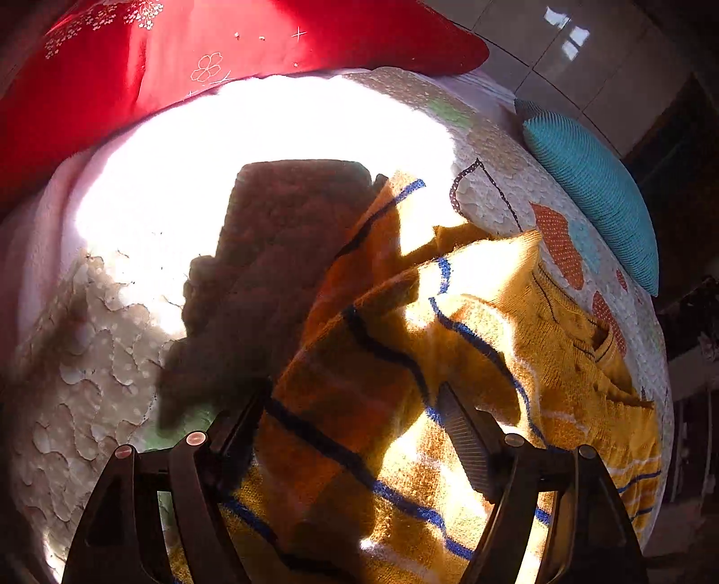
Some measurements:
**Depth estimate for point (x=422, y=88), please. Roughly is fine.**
288 millimetres

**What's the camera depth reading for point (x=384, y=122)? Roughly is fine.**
213 millimetres

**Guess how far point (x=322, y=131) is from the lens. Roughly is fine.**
181 millimetres

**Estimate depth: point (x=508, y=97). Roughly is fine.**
638 millimetres

